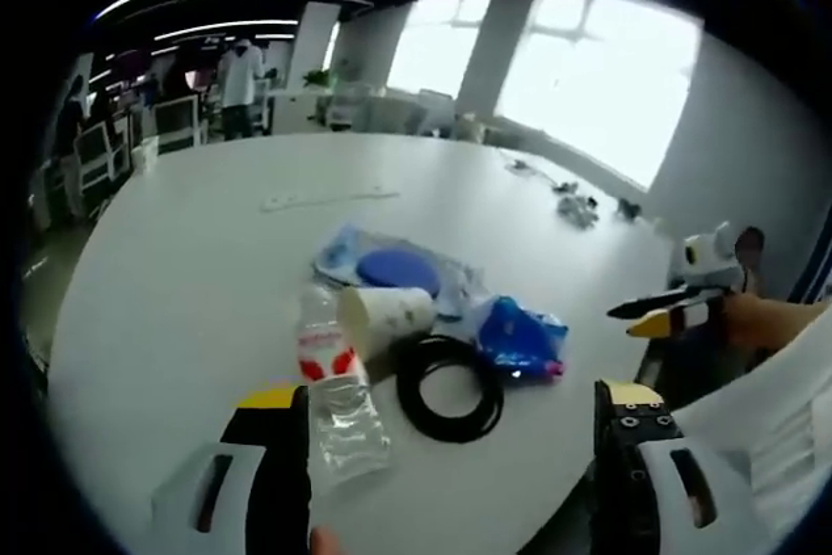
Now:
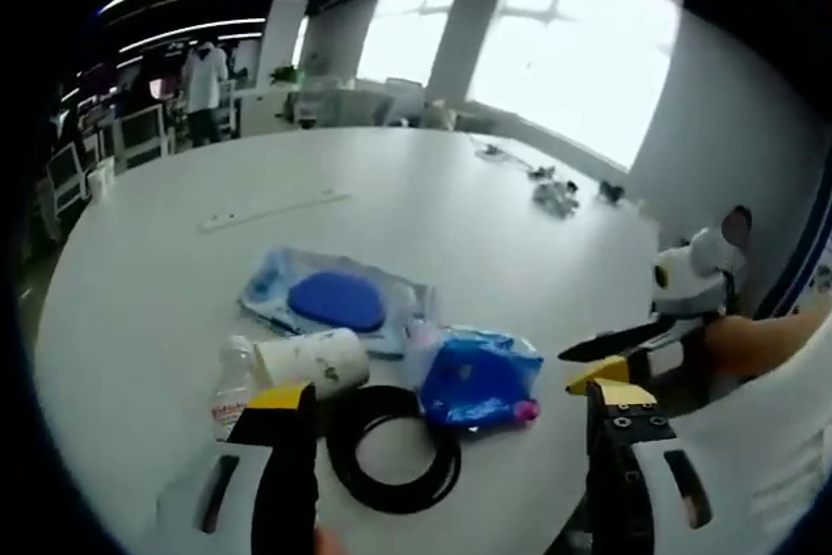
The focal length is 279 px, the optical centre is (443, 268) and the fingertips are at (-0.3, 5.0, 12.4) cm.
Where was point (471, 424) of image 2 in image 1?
[514, 369]
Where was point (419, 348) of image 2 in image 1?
[474, 307]
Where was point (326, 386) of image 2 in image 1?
[405, 326]
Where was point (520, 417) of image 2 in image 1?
[549, 372]
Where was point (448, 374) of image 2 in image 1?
[496, 327]
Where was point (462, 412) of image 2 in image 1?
[507, 359]
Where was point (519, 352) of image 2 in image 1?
[548, 322]
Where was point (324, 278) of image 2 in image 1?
[388, 254]
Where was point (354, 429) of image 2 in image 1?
[419, 370]
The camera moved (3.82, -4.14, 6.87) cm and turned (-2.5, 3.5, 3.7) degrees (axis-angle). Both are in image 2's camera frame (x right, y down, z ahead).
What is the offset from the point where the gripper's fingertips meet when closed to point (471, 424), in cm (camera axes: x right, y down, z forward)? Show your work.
In image 1: (514, 369)
Lens distortion: too large to triangulate
Estimated depth ≈ 20.1 cm
Right of the camera ≈ 2.3 cm
Down from the camera ≈ 12.7 cm
From the fingertips = (right, down, depth) - fingertips = (2.3, 12.7, 20.1) - (-0.3, 5.0, 12.4) = (2.6, 7.7, 7.7) cm
Is that point where the fingertips would close? no
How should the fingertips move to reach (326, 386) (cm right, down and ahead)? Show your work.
In image 1: (405, 326)
Lens distortion: too large to triangulate
Estimated depth ≈ 17.4 cm
Right of the camera ≈ -8.4 cm
Down from the camera ≈ 8.4 cm
From the fingertips = (right, down, depth) - fingertips = (-8.4, 8.4, 17.4) - (-0.3, 5.0, 12.4) = (-8.1, 3.4, 5.0) cm
Is that point where the fingertips would close? no
